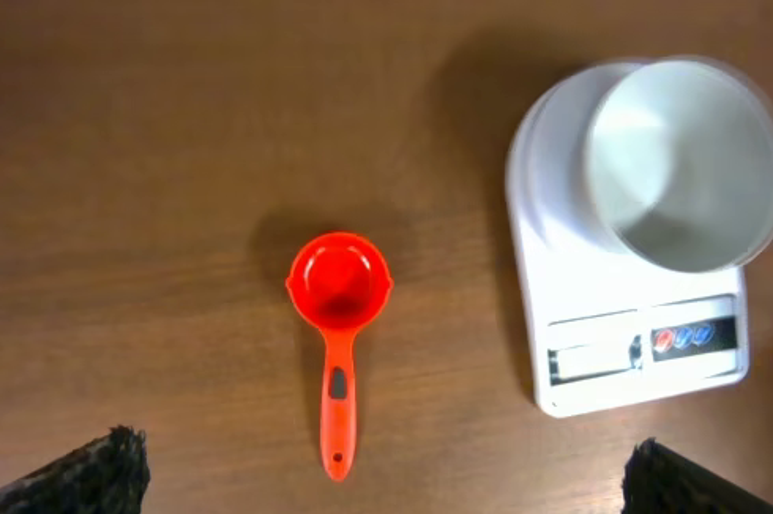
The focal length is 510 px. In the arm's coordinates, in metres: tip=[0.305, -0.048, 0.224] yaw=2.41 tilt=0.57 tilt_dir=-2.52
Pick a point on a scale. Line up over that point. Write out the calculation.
Scale: pixel (638, 325)
Going straight down, the gripper lands at: (343, 376)
Error right in the picture ≈ 0.192 m
Error up in the picture ≈ 0.033 m
Picture right, in the arm's axes = (cos(yaw), sin(yaw)) = (cos(2.41), sin(2.41)) = (-0.744, 0.668)
Picture up, in the arm's axes = (-sin(yaw), cos(yaw)) = (-0.668, -0.744)
Move = error right · picture right + error up · picture up = 0.192 · (-0.744, 0.668) + 0.033 · (-0.668, -0.744) = (-0.165, 0.104) m
New position = tip + move = (0.305, -0.048) + (-0.165, 0.104) = (0.140, 0.056) m
Length of the move = √((-0.165)² + 0.104²) = 0.195 m
Lined up before the move (within 0.02 m)? 0.195 ≥ 0.02, so no
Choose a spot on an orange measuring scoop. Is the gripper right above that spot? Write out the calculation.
Orange measuring scoop: pixel (339, 283)
Going straight down, the gripper lands at: (343, 376)
Error right in the picture ≈ -0.003 m
Error up in the picture ≈ 0.057 m
Picture right, in the arm's axes = (cos(yaw), sin(yaw)) = (cos(2.41), sin(2.41)) = (-0.744, 0.668)
Picture up, in the arm's axes = (-sin(yaw), cos(yaw)) = (-0.668, -0.744)
Move = error right · picture right + error up · picture up = -0.003 · (-0.744, 0.668) + 0.057 · (-0.668, -0.744) = (-0.036, -0.044) m
New position = tip + move = (0.305, -0.048) + (-0.036, -0.044) = (0.269, -0.092) m
Length of the move = √((-0.036)² + (-0.044)²) = 0.057 m
Lined up (within 0.02 m)? 0.057 ≥ 0.02, so no
